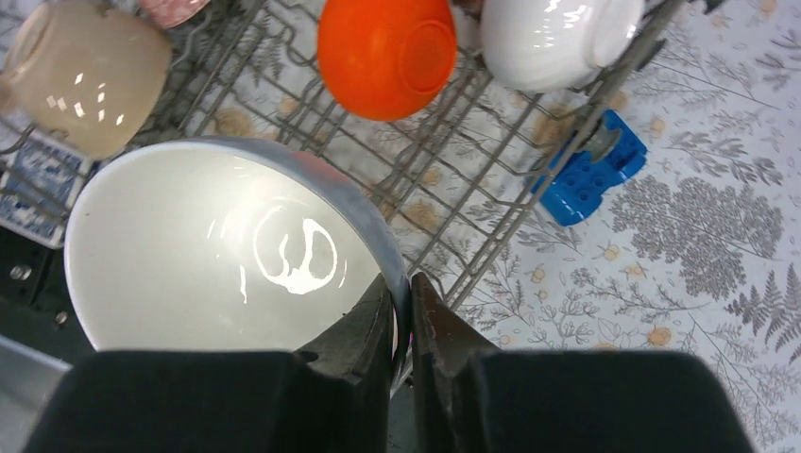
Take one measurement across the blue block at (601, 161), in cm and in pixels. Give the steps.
Real span: about 9.8 cm
Edges: (551, 212), (632, 131)
Apparent span = sqrt((632 - 551)^2 + (212 - 131)^2) = 115 px
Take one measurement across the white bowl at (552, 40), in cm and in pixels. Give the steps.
Real span: about 9.7 cm
Edges: (482, 46), (627, 46)
Apparent span = 627 - 482 = 145 px
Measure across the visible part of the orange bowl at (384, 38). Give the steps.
Real span: about 9.5 cm
Edges: (318, 60), (454, 60)
Apparent span = 454 - 318 = 136 px
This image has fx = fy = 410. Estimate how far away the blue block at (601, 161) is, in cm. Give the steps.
Depth = focal length * real span / apparent span = 410 * 9.8 / 115 = 34.9 cm
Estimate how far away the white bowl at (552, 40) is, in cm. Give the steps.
Depth = focal length * real span / apparent span = 410 * 9.7 / 145 = 27.4 cm
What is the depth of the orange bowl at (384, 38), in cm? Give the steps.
Depth = focal length * real span / apparent span = 410 * 9.5 / 136 = 28.6 cm
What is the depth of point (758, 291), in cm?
37.0
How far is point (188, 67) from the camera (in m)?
0.358
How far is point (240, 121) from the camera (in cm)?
36.4
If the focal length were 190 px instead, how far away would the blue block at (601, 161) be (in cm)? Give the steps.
Depth = focal length * real span / apparent span = 190 * 9.8 / 115 = 16.2 cm
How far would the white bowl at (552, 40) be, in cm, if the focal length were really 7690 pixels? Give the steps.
Depth = focal length * real span / apparent span = 7690 * 9.7 / 145 = 514.4 cm
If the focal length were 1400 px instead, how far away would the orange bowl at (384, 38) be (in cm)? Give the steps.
Depth = focal length * real span / apparent span = 1400 * 9.5 / 136 = 97.8 cm
